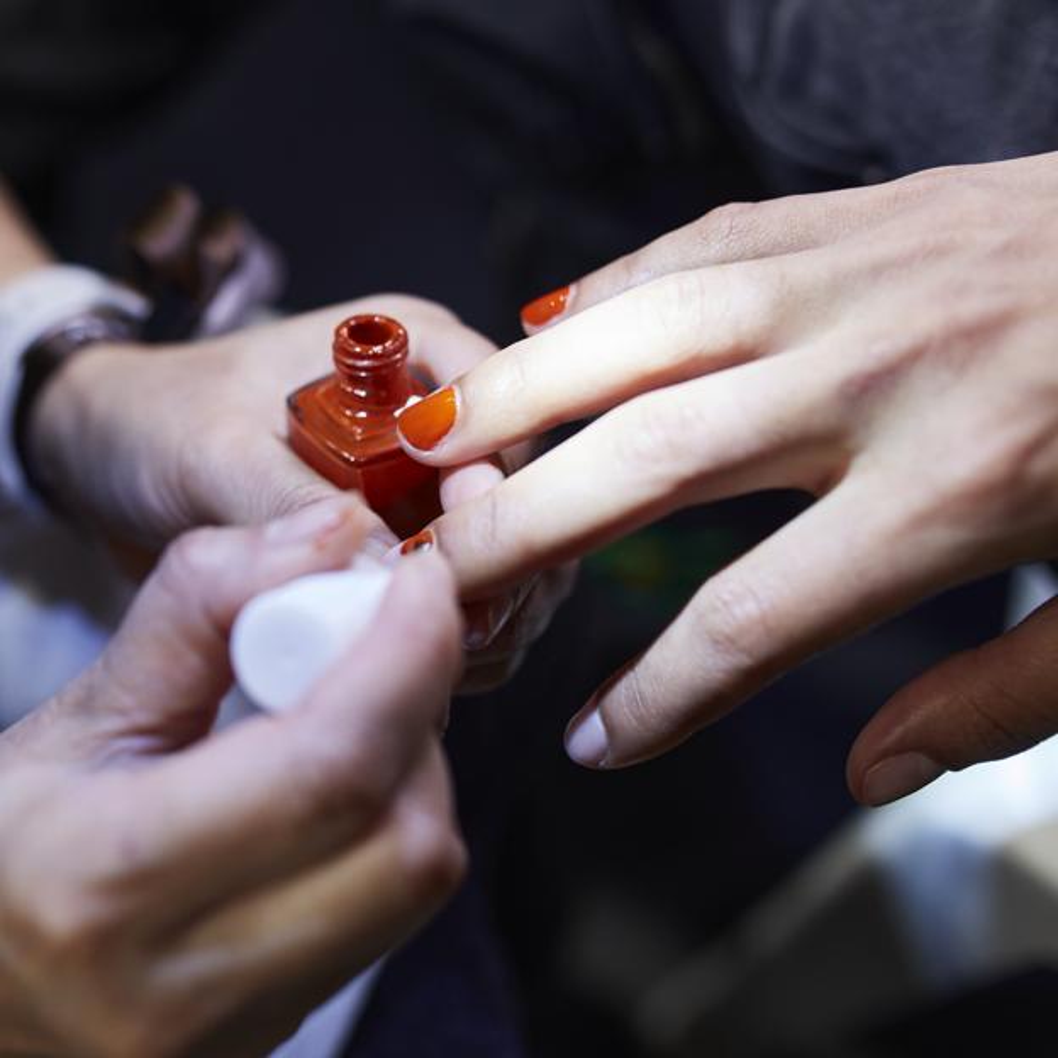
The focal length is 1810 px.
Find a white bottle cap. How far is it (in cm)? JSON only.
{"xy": [302, 631], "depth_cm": 32.1}
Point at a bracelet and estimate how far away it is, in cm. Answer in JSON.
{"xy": [50, 365], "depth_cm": 47.2}
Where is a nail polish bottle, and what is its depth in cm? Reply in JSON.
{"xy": [367, 423], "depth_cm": 38.3}
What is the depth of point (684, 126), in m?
0.525
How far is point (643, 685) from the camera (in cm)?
36.4
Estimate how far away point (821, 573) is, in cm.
34.5
